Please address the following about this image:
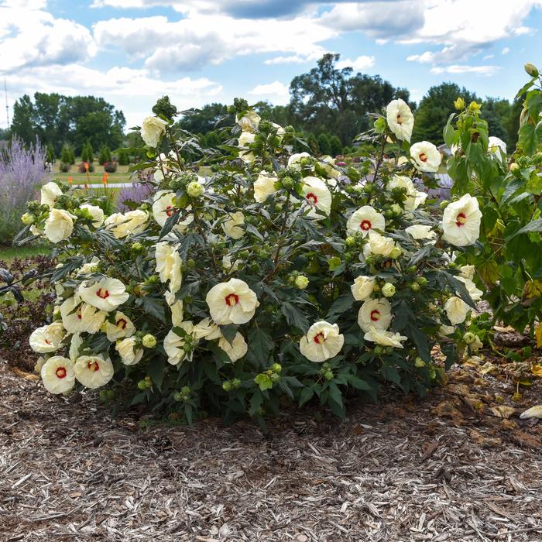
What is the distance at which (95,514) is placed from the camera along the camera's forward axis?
2564mm

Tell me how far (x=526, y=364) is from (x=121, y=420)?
250 centimetres

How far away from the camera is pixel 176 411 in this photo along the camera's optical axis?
10.5 feet

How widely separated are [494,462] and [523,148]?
1727 mm

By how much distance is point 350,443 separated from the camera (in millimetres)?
3020

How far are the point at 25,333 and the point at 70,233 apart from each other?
1948 mm

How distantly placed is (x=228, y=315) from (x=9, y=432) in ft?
4.62

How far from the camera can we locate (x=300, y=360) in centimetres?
300

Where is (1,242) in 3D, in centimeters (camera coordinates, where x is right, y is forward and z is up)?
(-372, 901, 39)

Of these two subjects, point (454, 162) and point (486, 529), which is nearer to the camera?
point (486, 529)

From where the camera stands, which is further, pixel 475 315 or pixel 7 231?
pixel 7 231

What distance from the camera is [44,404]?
3.60 metres

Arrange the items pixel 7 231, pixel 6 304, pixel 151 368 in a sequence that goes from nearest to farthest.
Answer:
pixel 151 368, pixel 6 304, pixel 7 231

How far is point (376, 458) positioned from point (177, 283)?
1.17 meters

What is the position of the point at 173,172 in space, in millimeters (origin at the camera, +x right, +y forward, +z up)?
(-509, 3391, 513)

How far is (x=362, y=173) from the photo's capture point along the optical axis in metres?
3.49

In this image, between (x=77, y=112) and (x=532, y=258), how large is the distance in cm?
6193

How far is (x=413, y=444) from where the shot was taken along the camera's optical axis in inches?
118

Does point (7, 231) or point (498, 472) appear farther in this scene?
point (7, 231)

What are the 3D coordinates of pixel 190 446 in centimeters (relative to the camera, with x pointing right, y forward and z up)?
(-37, 300, -80)

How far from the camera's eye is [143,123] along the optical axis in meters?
3.03

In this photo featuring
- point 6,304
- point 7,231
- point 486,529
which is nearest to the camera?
point 486,529

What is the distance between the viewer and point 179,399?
2.90 m
